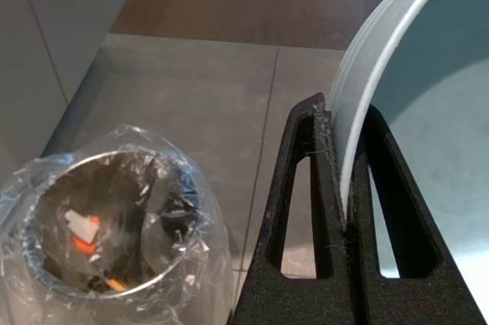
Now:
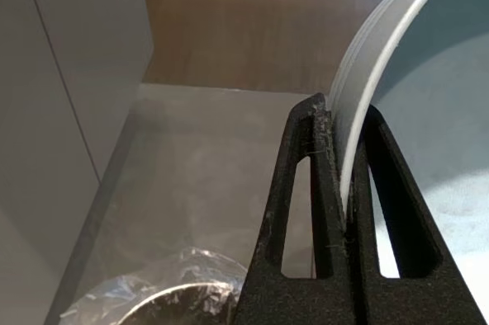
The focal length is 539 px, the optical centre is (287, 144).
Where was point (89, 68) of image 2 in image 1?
[57, 0]
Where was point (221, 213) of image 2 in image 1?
[179, 140]
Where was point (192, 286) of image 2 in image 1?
[122, 152]
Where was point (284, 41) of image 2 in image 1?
[251, 1]
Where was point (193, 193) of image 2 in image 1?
[156, 124]
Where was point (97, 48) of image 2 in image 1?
out of view
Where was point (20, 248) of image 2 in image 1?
out of view
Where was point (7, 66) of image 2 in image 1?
out of view
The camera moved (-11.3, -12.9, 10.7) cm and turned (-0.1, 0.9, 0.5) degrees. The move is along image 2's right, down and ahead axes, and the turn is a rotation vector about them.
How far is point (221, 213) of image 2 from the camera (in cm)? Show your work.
Match in image 1: (179, 140)
Lens distortion: small
Without the rotation = (179, 140) rotated by (0.1, -0.9, -0.5) degrees = (170, 140)
Parallax in y = 140 - 213 = -73 px
Pixels from centre = 140 - 144 = -4 px
Depth = (focal length * move down - pixels from centre * move ahead) / parallax = (539 * (-12.9) - (-4) * 10.7) / (-73) = (-6953.1 - (-42.8)) / (-73) = -6910.3 / (-73) = 94.7 cm
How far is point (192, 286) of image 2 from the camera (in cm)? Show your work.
Match in image 1: (122, 152)
Lens distortion: small
Without the rotation = (122, 152) rotated by (0.1, -0.9, -0.5) degrees = (113, 153)
Parallax in y = 153 - 286 = -133 px
Pixels from centre = 153 - 144 = 9 px
Depth = (focal length * move down - pixels from centre * move ahead) / parallax = (539 * (-12.9) - 9 * 10.7) / (-133) = (-6953.1 - 96.3) / (-133) = -7049.4 / (-133) = 53.0 cm
